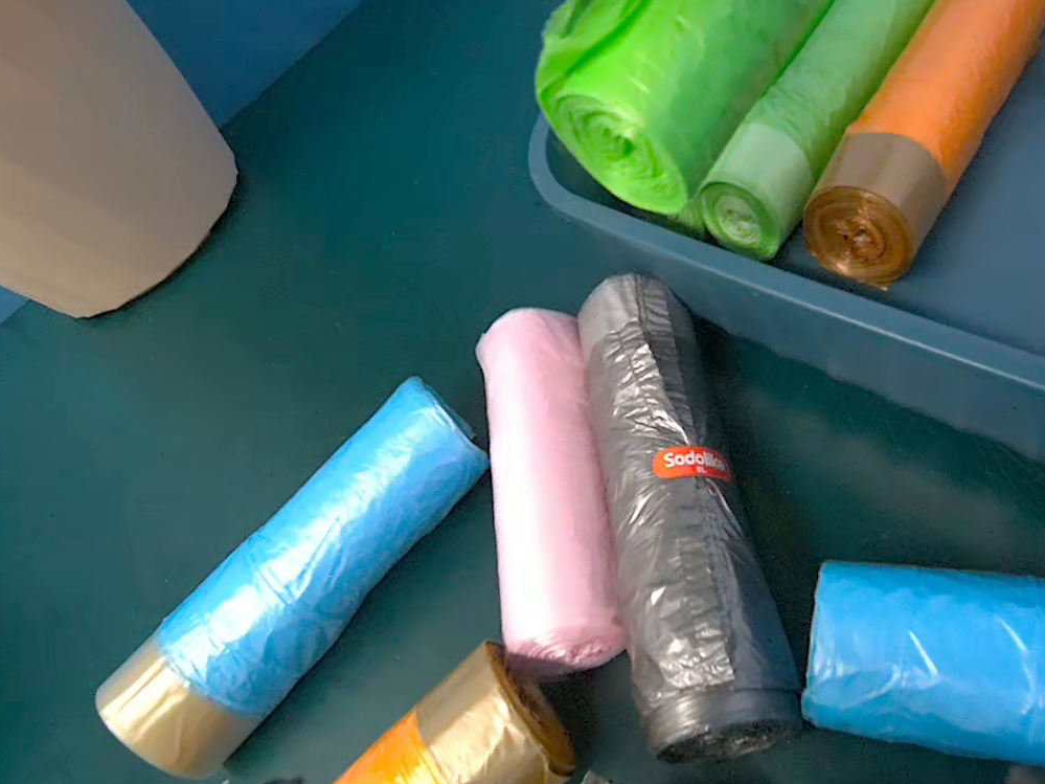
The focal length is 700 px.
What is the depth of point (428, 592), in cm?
28.3
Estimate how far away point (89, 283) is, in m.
0.45
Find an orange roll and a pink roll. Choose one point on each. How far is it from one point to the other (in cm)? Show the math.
Orange roll: at (908, 149), depth ~ 25.0 cm
Pink roll: at (552, 523), depth ~ 23.8 cm
Difference across the image ~ 17.5 cm
Depth difference = 25.0 - 23.8 = 1.2 cm
Straight-line distance = sqrt(difference across the image**2 + depth difference**2) = sqrt(17.5**2 + 1.2**2) = 17.5 cm
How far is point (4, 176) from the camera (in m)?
0.38
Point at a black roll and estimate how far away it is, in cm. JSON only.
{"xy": [705, 636], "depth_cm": 19.1}
